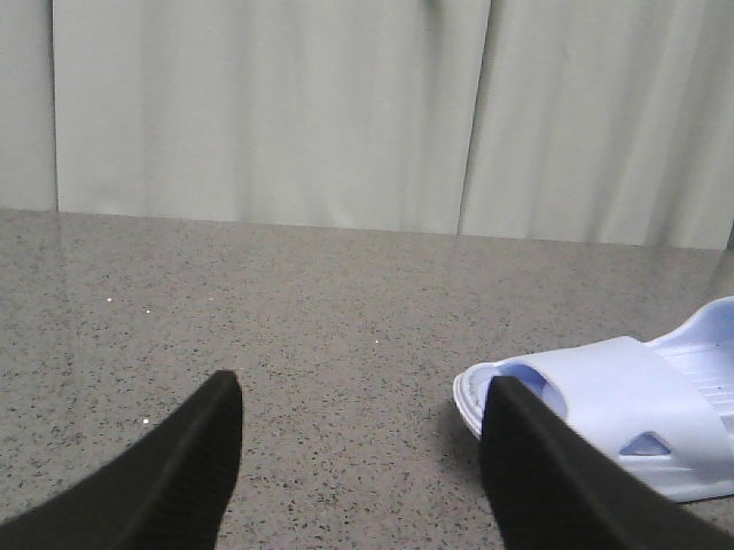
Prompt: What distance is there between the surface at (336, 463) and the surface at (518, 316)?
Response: 0.251 metres.

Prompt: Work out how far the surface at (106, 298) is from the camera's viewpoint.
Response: 0.430 metres.

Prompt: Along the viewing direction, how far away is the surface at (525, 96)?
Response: 0.634 metres.

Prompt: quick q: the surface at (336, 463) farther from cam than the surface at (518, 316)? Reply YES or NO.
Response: NO.

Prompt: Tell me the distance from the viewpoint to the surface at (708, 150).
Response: 0.721 metres.

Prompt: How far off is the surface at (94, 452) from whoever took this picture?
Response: 0.285 metres.

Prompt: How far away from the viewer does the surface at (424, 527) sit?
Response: 0.268 metres.

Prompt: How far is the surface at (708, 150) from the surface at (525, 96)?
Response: 0.271 metres.

